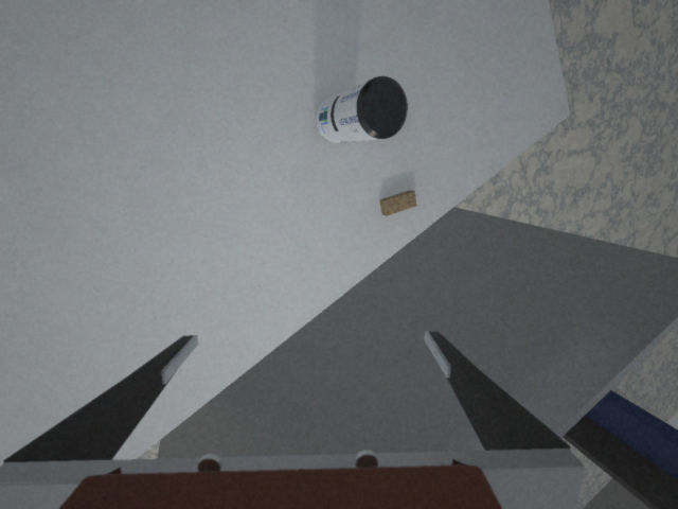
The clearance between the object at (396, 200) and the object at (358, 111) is 0.099 m.
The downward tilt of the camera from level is 63°.
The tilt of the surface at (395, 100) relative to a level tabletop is 0°.
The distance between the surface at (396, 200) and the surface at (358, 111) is 0.193 m.
